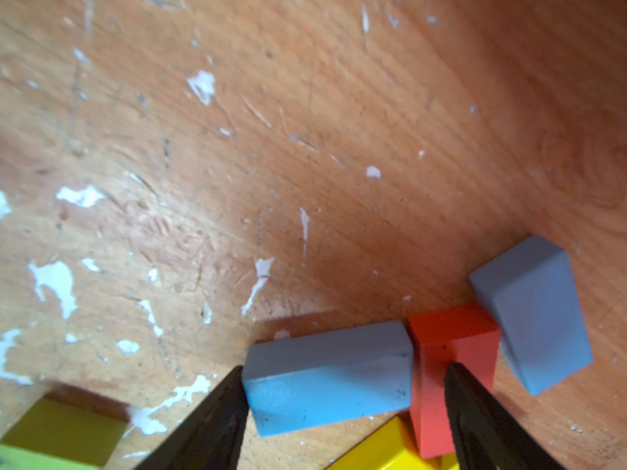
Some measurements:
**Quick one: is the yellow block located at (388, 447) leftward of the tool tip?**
no

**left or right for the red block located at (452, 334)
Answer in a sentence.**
Measured against the claw, the red block located at (452, 334) lies right.

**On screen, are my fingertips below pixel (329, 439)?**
No.

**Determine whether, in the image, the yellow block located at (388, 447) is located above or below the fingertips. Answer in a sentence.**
In the image, the yellow block located at (388, 447) is below the fingertips.

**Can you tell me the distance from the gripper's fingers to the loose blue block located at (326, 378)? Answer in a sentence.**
Right now, the loose blue block located at (326, 378) is 1.1 cm from the gripper tips.

